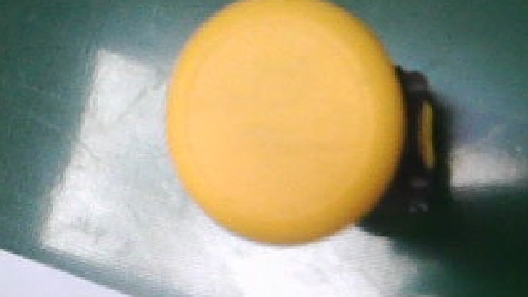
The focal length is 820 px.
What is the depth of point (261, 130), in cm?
10.7
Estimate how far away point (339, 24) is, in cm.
10.6
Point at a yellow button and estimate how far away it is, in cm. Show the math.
Pixel: (286, 95)
Opposite edges: (168, 118), (404, 118)
Size in pixels = 404 − 168 = 236 px
Physical size ≈ 3.2 cm
Distance from the camera = focal length × physical size ÷ size in pixels = 820 × 3.2 ÷ 236 = 11.1 cm
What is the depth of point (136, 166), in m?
0.207
